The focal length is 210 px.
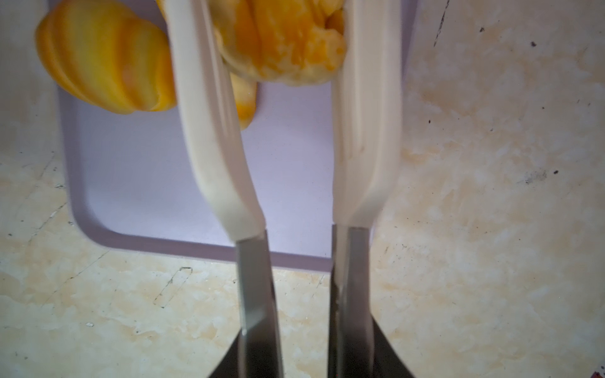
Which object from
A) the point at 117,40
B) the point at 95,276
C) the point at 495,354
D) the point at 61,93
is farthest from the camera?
the point at 495,354

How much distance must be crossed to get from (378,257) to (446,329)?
12.0 centimetres

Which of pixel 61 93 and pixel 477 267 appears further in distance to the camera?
pixel 477 267

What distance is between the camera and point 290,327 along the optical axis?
23.1cm

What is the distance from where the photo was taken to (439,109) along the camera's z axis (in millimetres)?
187

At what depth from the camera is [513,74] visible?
18.2 centimetres

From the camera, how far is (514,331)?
240 millimetres

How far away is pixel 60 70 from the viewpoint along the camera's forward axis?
12.9cm

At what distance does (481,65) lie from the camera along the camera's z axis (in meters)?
0.18

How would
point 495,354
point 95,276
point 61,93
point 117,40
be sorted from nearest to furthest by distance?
point 117,40 < point 61,93 < point 95,276 < point 495,354

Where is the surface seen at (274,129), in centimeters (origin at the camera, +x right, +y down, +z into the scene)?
(-2.7, -4.4, 18.1)

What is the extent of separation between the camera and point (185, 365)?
238 mm

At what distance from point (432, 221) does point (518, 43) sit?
0.16 metres

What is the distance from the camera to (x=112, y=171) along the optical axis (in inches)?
7.35

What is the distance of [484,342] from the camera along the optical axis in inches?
9.54

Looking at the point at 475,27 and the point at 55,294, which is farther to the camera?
the point at 55,294

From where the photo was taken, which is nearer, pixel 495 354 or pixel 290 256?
pixel 290 256

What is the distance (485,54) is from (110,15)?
27.8 centimetres

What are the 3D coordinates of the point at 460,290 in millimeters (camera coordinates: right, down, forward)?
(165, 106, 226)

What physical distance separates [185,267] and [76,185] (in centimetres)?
11.7

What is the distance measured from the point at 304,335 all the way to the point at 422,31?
0.970ft

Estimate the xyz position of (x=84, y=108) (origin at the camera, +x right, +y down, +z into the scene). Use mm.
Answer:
(-184, -59, 175)

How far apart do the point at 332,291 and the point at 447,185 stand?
0.611 feet
